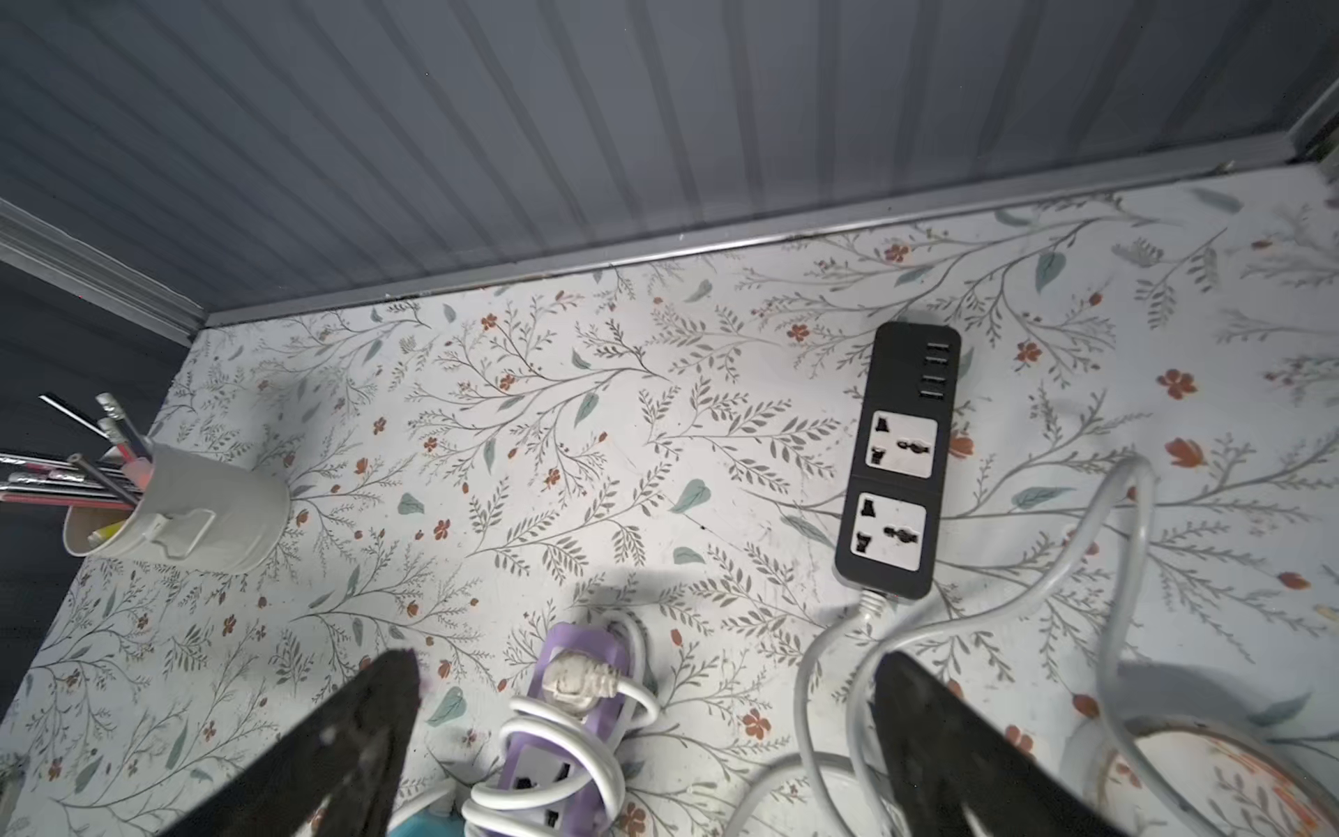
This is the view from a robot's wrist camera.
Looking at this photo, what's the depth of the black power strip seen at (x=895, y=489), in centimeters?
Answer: Around 27.0 centimeters.
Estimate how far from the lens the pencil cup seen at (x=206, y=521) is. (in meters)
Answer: Maybe 0.395 meters.
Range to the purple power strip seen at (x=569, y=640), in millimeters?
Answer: It's roughly 290 millimeters from the lens.
